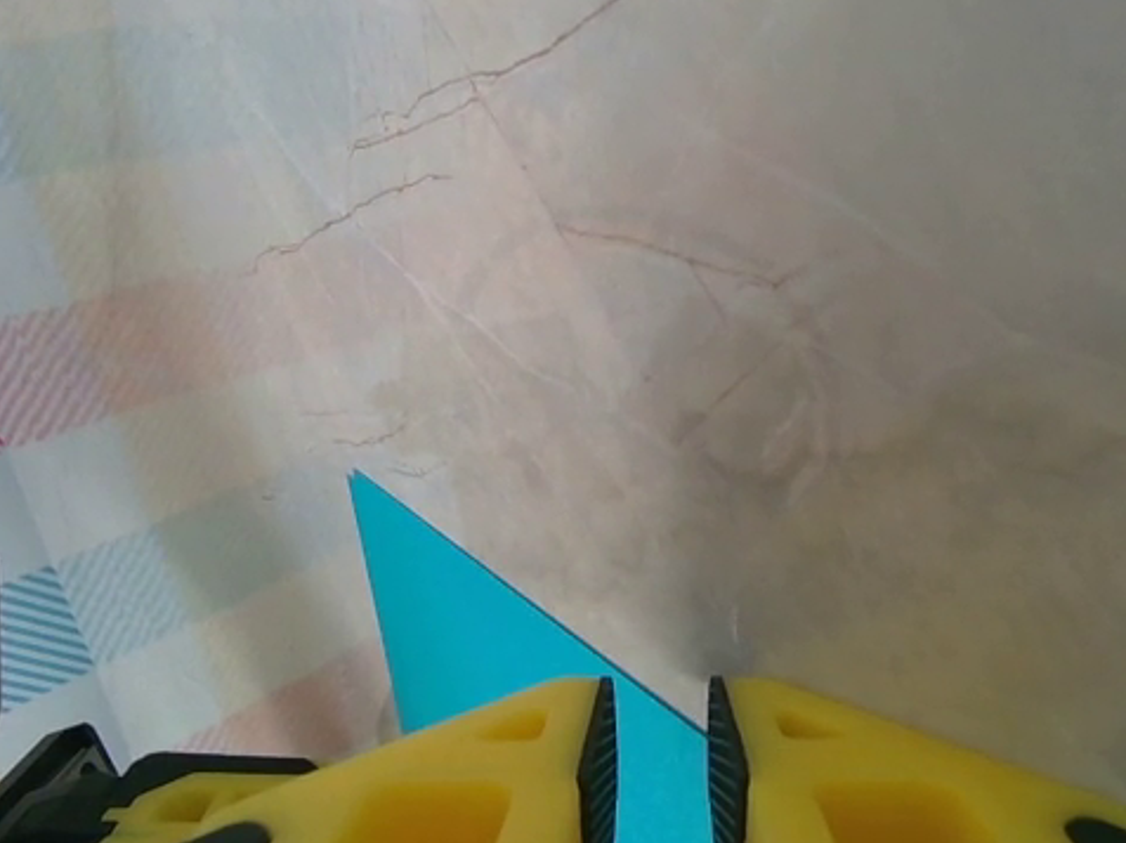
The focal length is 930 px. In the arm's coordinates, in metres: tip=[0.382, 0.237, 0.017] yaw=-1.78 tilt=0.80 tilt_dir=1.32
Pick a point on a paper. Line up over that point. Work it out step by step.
Paper: pixel (470, 631)
Spot straight below the gripper: (707, 691)
Offset right in the image ≈ -0.048 m
Offset up in the image ≈ -0.021 m (measured parallel to the ground, though from here the point appears above the landing spot)
Image right, in the arm's axes = (cos(yaw), sin(yaw)) = (cos(-1.78), sin(-1.78)) = (-0.208, -0.978)
Image up, in the arm's axes = (-sin(yaw), cos(yaw)) = (0.978, -0.208)
Move = offset right × image right + offset up × image up = -0.048 × (-0.208, -0.978) + (-0.021) × (0.978, -0.208) = (-0.011, 0.051) m
New position = tip + move = (0.382, 0.237) + (-0.011, 0.051) = (0.371, 0.288) m
Distance to move = √((-0.011)² + 0.051²) = 0.052 m
Already lined up (within 0.02 m)? 0.052 ≥ 0.02, so no
